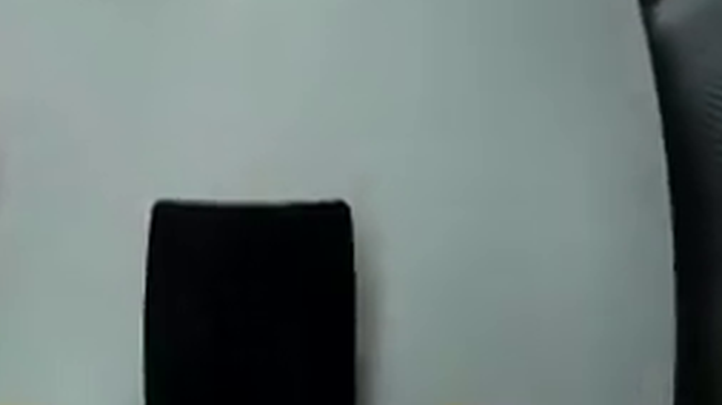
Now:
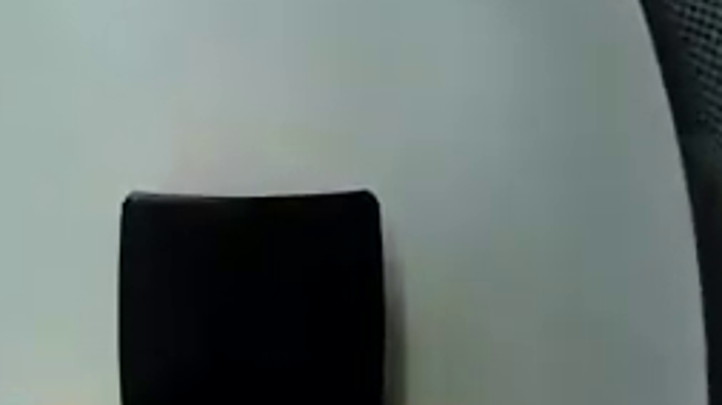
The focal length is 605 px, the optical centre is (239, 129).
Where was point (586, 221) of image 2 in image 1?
[579, 307]
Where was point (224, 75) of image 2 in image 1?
[307, 129]
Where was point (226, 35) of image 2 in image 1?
[316, 100]
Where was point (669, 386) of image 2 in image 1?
out of view
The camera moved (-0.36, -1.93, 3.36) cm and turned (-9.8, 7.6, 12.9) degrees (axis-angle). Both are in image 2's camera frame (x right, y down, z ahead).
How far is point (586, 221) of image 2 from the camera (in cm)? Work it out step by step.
Same point in image 1: (579, 307)
Lens distortion: too large to triangulate
Estimated depth ~ 13.3 cm
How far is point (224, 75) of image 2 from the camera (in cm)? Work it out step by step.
Same point in image 1: (307, 129)
Lens distortion: small
Corrected for the turn = (307, 129) rotated by (9.8, -7.6, -12.9) degrees = (214, 19)
Disparity in y = 19 - 75 = -56 px
Pixels from centre = 19 - 129 = -110 px
Depth = (focal length * move down - pixels from centre * move ahead) / disparity = (605 * (-1.93) - (-110) * 3.36) / (-56) = (-1167.65 - (-369.6)) / (-56) = -798.05 / (-56) = 14.3 cm
